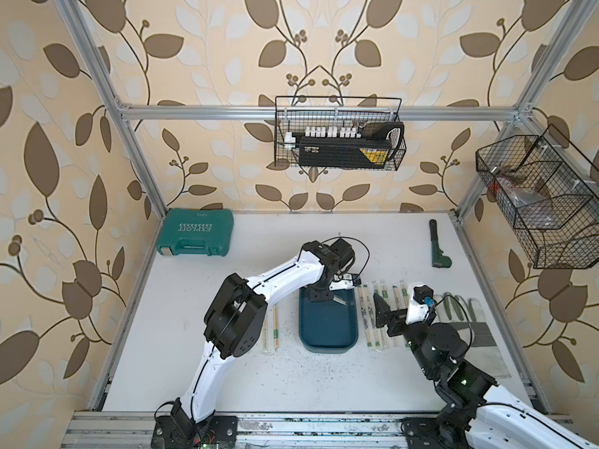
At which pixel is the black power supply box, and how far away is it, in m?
(315, 152), 0.850 m
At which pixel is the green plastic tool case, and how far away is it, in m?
(207, 232), 1.110 m
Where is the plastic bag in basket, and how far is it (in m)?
(520, 195), 0.746 m
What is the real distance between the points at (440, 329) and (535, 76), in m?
0.767
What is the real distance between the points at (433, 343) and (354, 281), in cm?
30.3
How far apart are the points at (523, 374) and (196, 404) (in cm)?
87.0
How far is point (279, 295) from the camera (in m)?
0.597
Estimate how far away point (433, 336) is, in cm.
58.1
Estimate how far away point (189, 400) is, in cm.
62.9
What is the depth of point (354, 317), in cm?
88.7
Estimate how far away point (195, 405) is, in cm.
62.9
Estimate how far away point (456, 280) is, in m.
1.045
